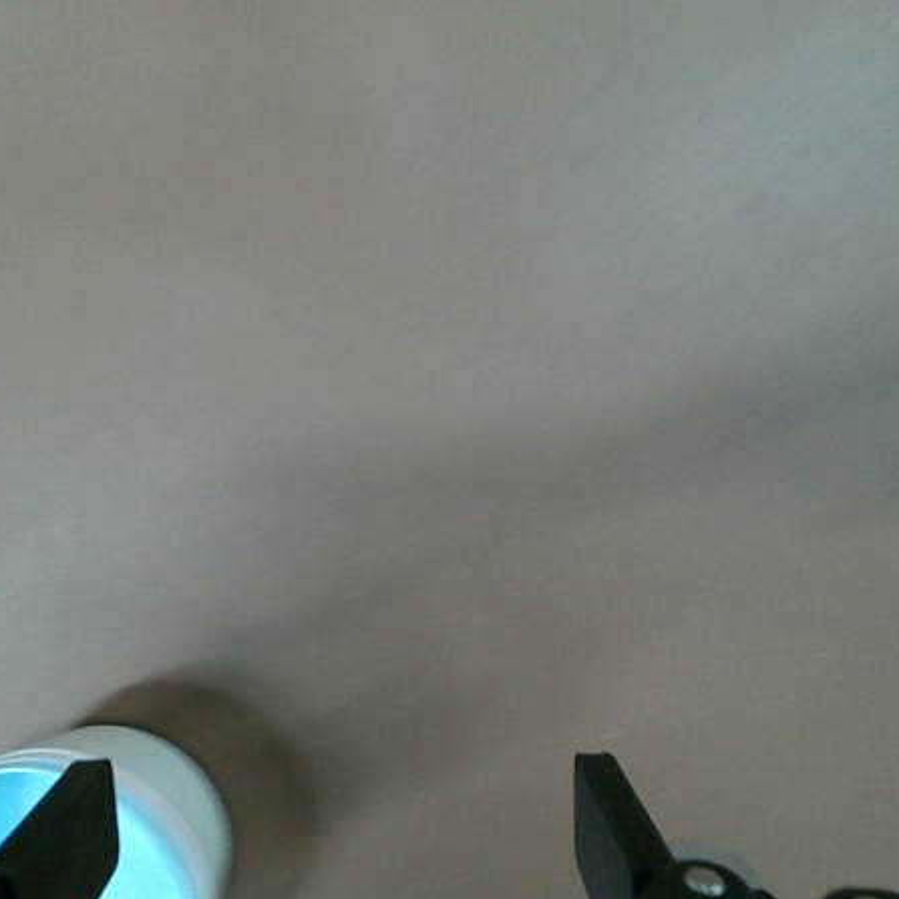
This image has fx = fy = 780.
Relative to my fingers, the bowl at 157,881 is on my left.
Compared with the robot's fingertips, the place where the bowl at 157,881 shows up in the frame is lower.
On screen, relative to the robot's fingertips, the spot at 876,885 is lower.
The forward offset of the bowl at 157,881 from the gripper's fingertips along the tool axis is 10.5 cm.
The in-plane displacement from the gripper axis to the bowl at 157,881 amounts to 7.5 cm to the left and 9.6 cm down.
